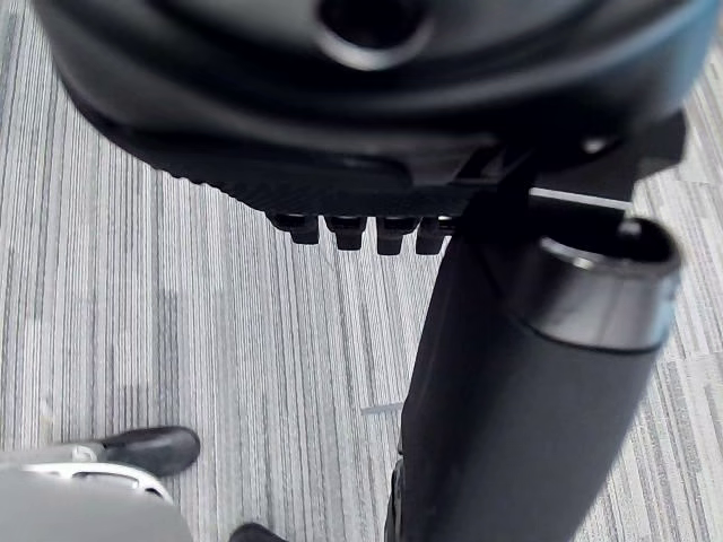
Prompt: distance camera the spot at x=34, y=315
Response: Roughly 48.1 cm

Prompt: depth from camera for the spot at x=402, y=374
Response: Roughly 60.5 cm

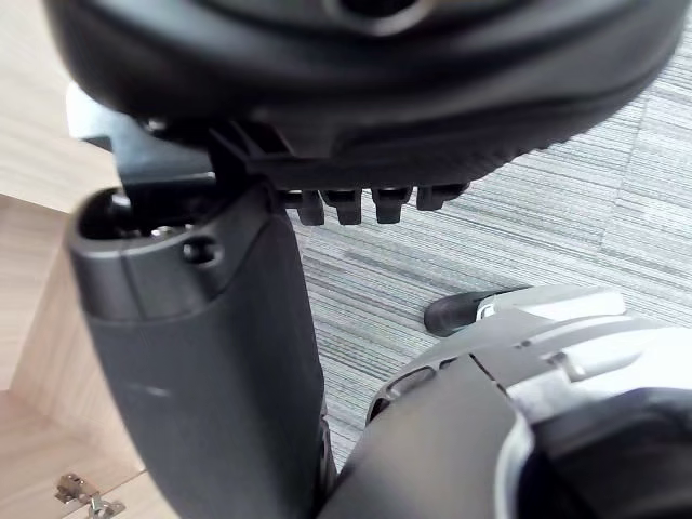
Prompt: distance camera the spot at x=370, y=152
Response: Roughly 6.0 cm

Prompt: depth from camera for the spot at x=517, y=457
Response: Roughly 6.8 cm

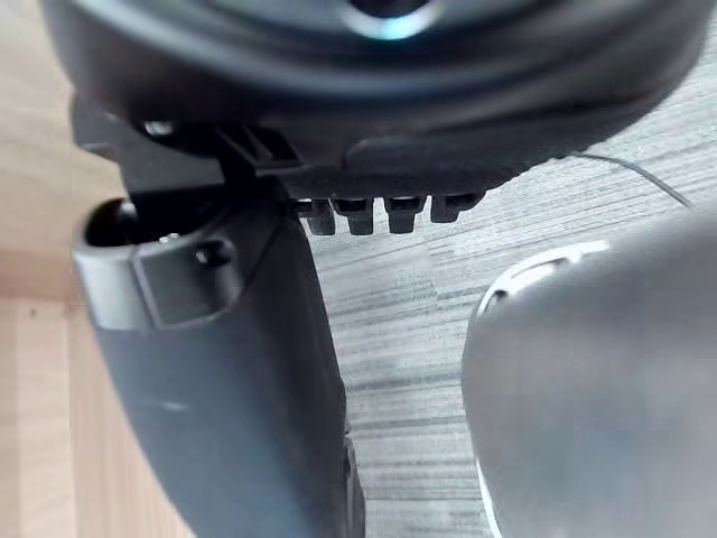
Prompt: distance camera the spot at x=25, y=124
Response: Roughly 34.8 cm

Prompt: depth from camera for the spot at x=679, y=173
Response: Roughly 50.3 cm

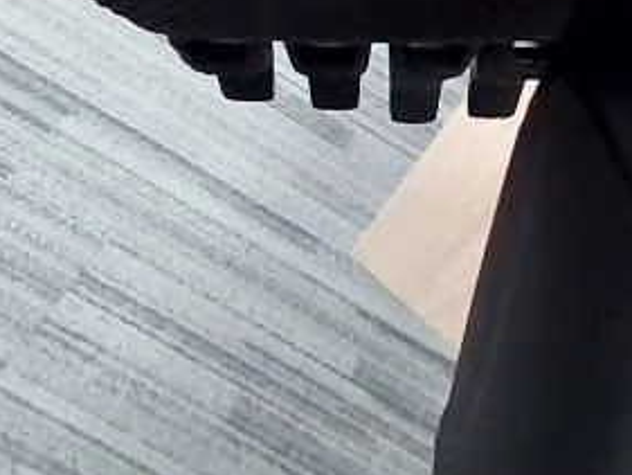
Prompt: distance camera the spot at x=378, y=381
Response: Roughly 57.6 cm

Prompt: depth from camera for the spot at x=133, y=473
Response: Roughly 50.3 cm

